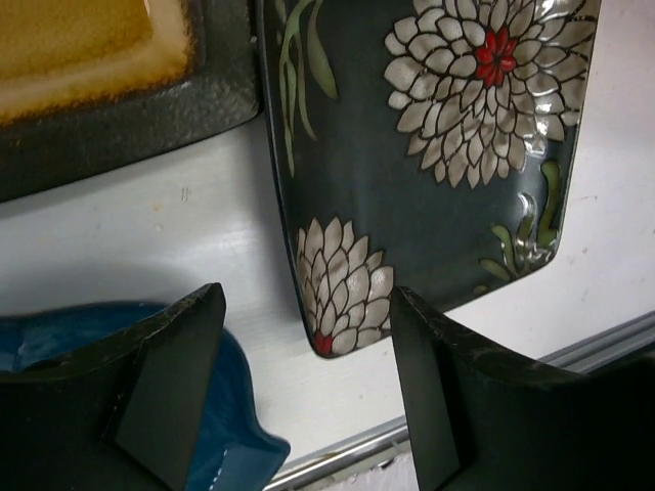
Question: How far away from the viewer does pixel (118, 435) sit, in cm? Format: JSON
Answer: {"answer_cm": 7.4}

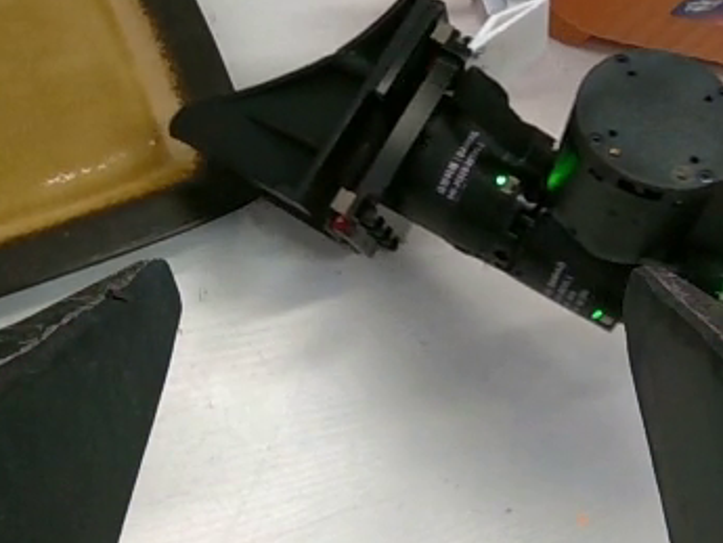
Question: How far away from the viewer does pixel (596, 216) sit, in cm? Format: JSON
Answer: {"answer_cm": 27.1}

